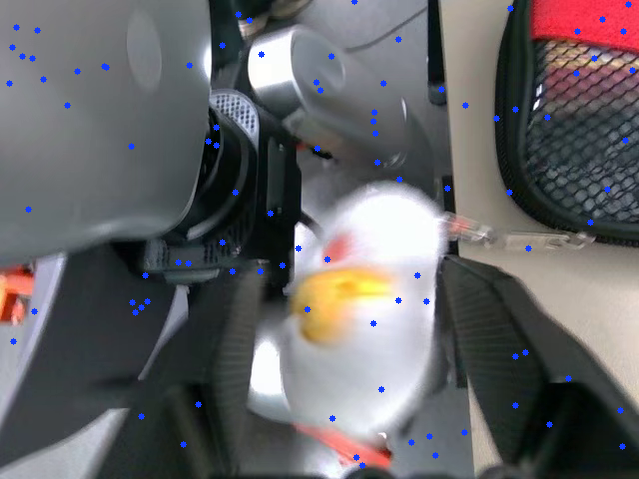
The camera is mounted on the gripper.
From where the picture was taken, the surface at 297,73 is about 0.324 metres away.
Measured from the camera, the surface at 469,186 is 0.174 metres away.
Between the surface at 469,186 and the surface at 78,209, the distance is 0.151 metres.
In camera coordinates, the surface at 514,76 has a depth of 0.165 metres.
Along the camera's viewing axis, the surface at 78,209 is 0.117 metres out.
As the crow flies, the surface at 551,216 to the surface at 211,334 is 0.140 metres.
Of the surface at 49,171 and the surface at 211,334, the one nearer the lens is the surface at 211,334.
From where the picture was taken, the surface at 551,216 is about 0.153 metres away.
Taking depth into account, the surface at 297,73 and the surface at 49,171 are 0.258 metres apart.
